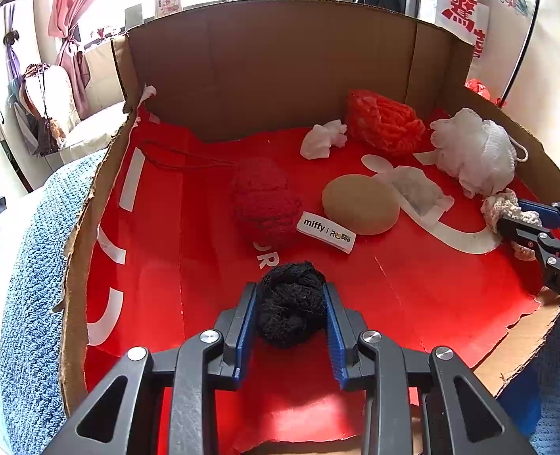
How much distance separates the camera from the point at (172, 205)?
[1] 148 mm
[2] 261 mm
[1] 148 mm
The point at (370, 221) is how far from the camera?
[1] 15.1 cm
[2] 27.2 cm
[1] 15.1 cm
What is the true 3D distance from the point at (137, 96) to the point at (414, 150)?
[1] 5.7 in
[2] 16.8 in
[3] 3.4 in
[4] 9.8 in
[4] 9.8 in
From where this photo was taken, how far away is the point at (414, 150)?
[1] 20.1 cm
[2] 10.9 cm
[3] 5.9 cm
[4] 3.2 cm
[1] 20.1 cm
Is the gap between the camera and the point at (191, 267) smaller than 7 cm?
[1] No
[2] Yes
[1] No
